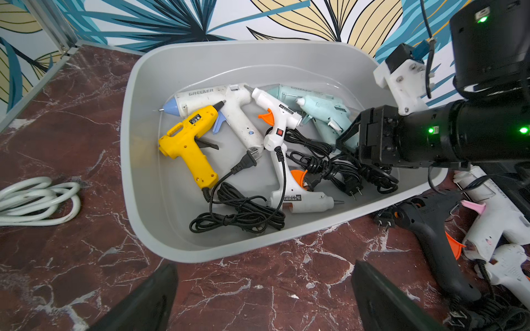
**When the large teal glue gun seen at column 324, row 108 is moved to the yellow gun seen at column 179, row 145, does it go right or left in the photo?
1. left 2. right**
1

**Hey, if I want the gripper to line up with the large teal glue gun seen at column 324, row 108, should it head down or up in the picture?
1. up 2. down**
1

